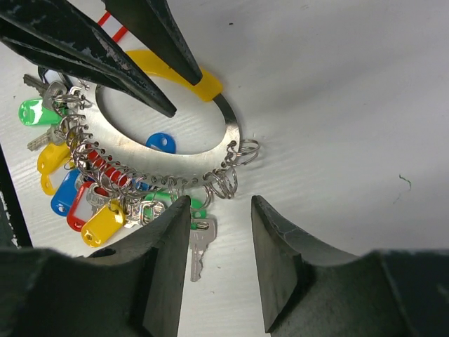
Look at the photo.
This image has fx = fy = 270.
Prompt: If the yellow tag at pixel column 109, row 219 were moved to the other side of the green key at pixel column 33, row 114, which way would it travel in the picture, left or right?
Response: Left.

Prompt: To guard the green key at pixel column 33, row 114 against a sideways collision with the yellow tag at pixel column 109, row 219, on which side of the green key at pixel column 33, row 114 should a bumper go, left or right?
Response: Right.

